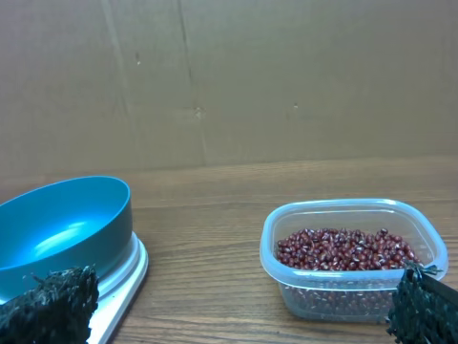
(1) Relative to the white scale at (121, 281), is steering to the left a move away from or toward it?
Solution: toward
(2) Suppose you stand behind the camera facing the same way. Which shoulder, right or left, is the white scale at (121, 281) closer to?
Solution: left
